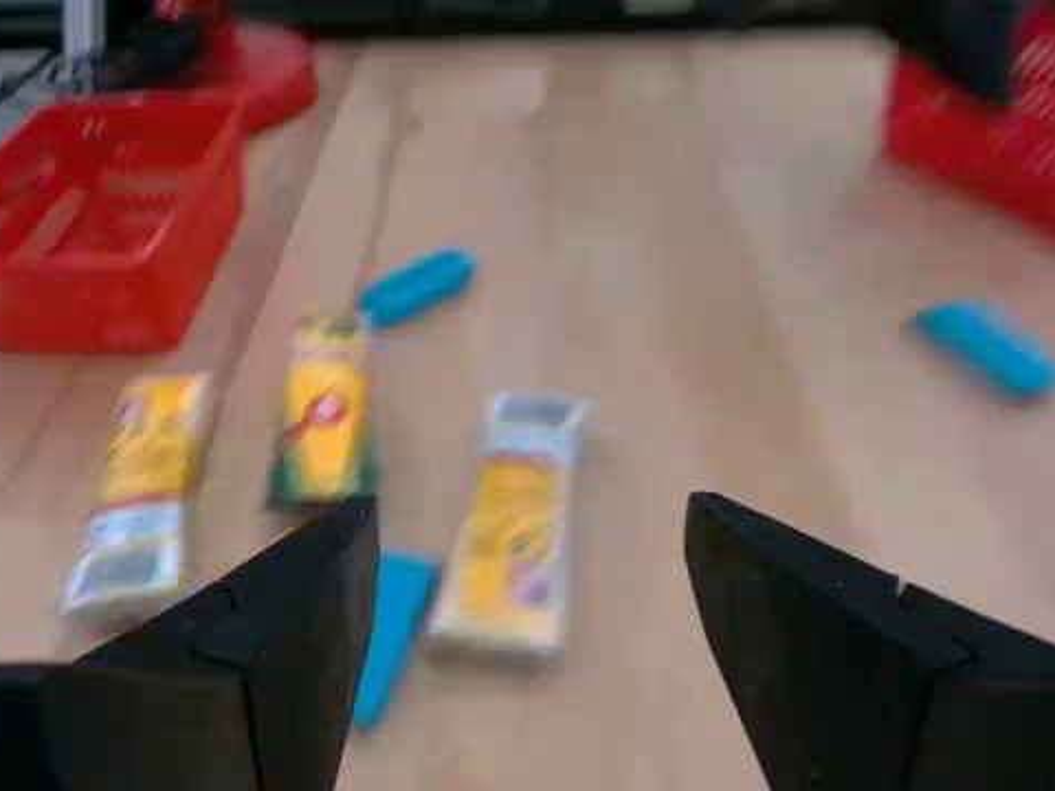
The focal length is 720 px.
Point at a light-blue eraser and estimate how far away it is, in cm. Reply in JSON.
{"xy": [407, 574], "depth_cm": 22.4}
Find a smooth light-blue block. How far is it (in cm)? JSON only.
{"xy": [431, 277], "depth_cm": 33.1}
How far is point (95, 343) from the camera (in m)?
0.316
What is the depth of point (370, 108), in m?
0.488
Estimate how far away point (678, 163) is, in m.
0.419
